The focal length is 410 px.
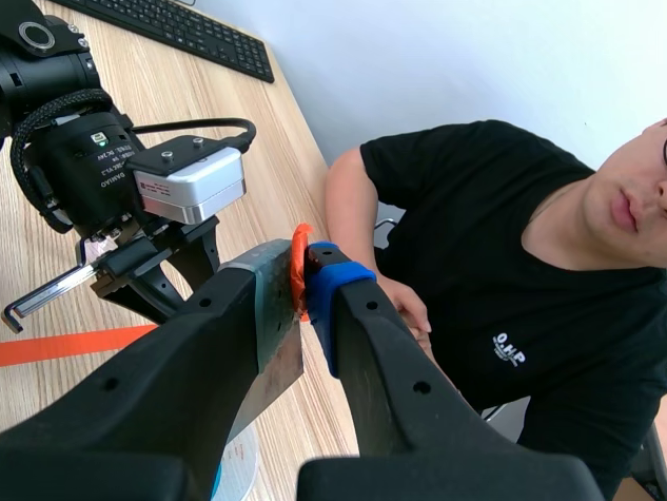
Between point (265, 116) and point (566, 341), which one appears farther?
point (265, 116)

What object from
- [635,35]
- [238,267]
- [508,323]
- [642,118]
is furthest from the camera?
[642,118]

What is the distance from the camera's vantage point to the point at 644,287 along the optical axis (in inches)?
20.82

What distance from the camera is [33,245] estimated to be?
38.5 centimetres

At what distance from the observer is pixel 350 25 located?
84.2 cm

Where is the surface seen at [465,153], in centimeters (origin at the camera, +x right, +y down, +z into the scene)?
(20.0, -14.7, 62.1)

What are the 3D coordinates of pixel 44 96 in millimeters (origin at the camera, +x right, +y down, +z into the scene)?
(-170, -91, 241)

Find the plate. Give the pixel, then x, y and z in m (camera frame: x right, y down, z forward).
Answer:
[240,466], at (-0.073, 0.170, 0.323)

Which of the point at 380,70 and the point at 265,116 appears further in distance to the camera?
the point at 380,70

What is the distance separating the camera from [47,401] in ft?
1.073

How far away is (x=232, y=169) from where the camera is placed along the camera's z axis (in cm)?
22.4

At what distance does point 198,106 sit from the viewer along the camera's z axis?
64.6 cm

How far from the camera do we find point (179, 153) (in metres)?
0.218

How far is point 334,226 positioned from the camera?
0.637 metres

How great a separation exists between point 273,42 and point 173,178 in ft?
2.673

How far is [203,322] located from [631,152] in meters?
0.510

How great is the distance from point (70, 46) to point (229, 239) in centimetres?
30.7

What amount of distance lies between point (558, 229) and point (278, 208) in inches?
15.42
